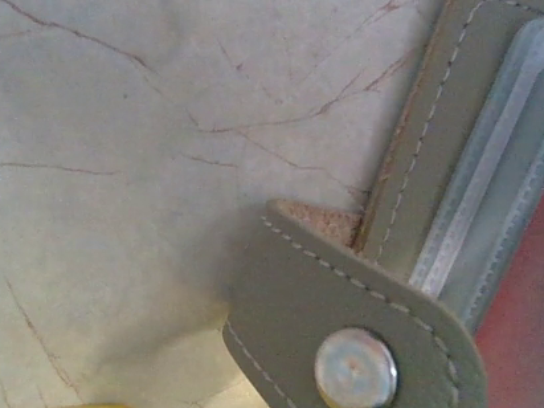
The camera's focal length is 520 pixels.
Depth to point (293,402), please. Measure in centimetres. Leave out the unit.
6.2

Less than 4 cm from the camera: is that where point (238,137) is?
no

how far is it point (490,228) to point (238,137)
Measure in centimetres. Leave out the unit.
4.5

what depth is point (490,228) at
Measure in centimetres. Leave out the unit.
9.0

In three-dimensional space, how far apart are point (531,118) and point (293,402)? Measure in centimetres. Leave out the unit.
5.9

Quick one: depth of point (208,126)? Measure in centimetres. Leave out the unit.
7.7

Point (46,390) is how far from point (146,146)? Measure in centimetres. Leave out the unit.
4.2

